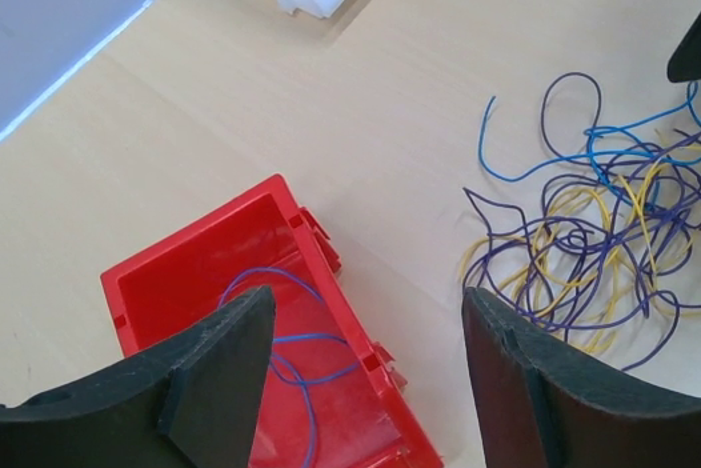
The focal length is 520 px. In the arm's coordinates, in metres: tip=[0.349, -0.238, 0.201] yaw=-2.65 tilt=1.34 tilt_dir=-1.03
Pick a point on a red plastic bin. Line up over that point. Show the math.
Red plastic bin: pixel (361, 428)
Where the gripper would land: (441, 396)
Error right in the picture ≈ -0.048 m
Error up in the picture ≈ -0.017 m
Picture right, in the arm's axes = (cos(yaw), sin(yaw)) = (cos(-2.65), sin(-2.65)) = (-0.882, -0.472)
Picture up, in the arm's axes = (-sin(yaw), cos(yaw)) = (0.472, -0.882)
Move = error right × picture right + error up × picture up = -0.048 × (-0.882, -0.472) + (-0.017) × (0.472, -0.882) = (0.034, 0.038) m
New position = tip + move = (0.349, -0.238) + (0.034, 0.038) = (0.383, -0.200) m
Distance to move = √(0.034² + 0.038²) = 0.051 m
Lined up to begin with (within 0.02 m)? 0.051 ≥ 0.02, so no
